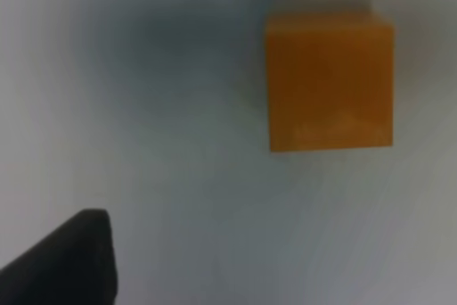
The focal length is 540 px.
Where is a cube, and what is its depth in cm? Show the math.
Pixel: (330, 79)
Opposite edges: (267, 83), (394, 77)
Size in the image = sqrt((394 - 267)^2 + (83 - 77)^2) = 127 px
Real size ≈ 4.3 cm
Depth = focal length * real size / size in the image = 540 * 4.3 / 127 = 18.3 cm
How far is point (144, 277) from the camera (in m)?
0.253
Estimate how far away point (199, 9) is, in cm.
22.0
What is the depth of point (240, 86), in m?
0.229
